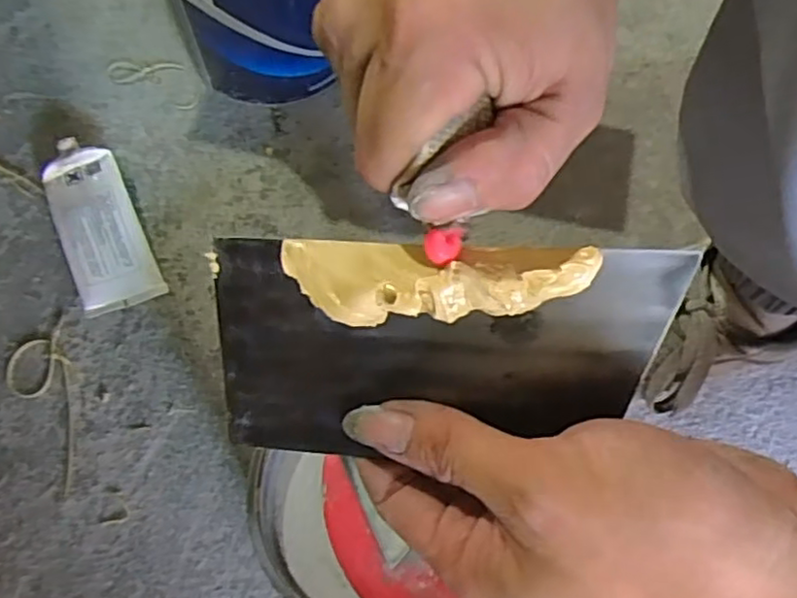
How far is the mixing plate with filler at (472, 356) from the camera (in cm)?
20.9
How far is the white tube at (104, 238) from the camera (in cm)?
50.5
